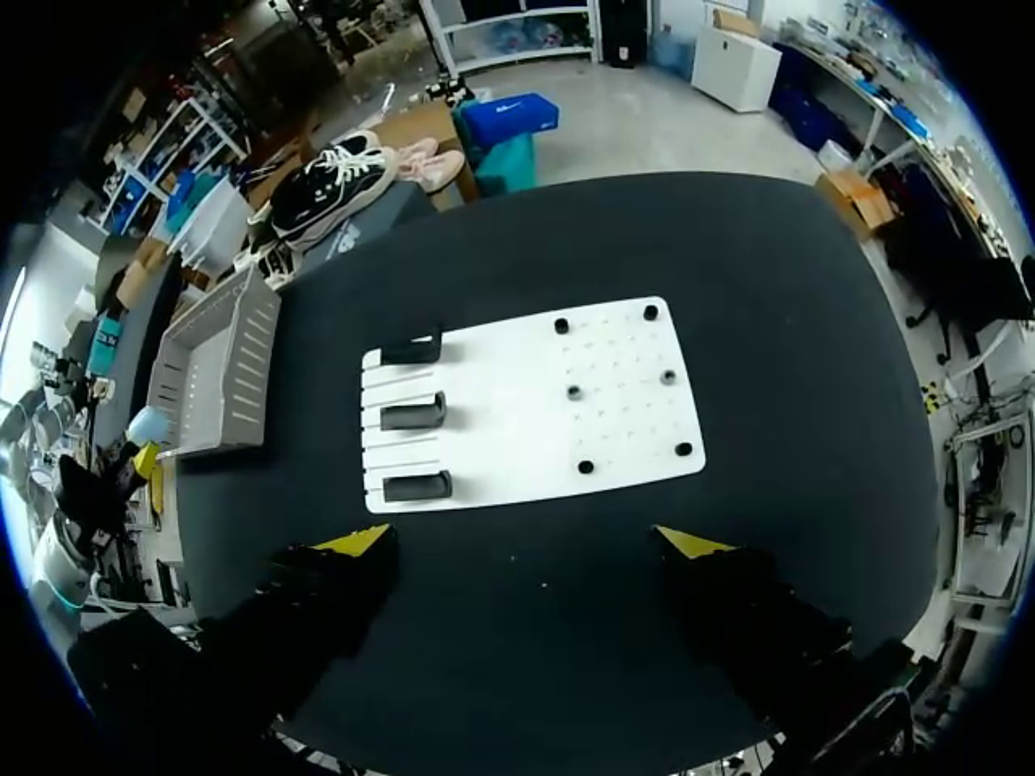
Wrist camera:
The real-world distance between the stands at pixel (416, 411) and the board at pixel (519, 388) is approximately 8.8 cm.
